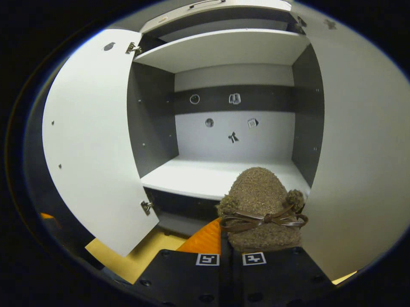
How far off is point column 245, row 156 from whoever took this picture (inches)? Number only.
21.7
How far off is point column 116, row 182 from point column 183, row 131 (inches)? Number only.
15.6
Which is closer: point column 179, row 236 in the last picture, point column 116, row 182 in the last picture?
point column 116, row 182 in the last picture
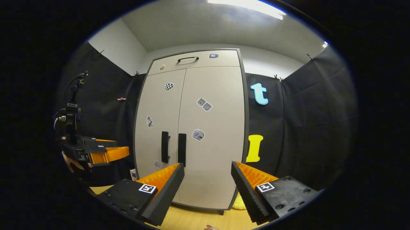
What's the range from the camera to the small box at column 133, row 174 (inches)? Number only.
13.8
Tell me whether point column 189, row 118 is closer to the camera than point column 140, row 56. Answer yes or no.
yes
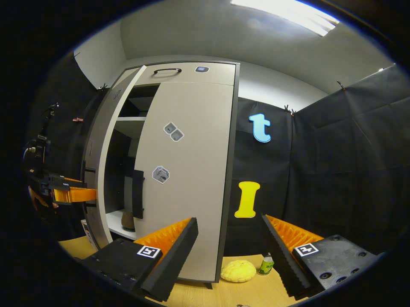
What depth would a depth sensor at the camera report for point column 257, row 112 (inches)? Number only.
41.1
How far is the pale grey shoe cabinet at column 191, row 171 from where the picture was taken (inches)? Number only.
13.3
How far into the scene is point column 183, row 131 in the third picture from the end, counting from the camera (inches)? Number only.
24.1
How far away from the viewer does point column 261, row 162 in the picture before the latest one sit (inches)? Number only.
31.9
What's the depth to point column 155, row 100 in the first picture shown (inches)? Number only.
17.8
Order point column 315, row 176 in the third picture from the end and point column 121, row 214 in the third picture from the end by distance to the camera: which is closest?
point column 315, row 176 in the third picture from the end
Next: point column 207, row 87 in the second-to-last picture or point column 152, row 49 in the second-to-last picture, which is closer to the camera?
point column 207, row 87 in the second-to-last picture
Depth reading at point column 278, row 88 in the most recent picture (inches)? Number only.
49.3
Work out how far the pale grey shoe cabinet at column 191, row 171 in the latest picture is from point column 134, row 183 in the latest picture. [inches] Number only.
6.0
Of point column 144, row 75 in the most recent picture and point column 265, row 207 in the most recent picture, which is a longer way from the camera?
point column 265, row 207 in the most recent picture
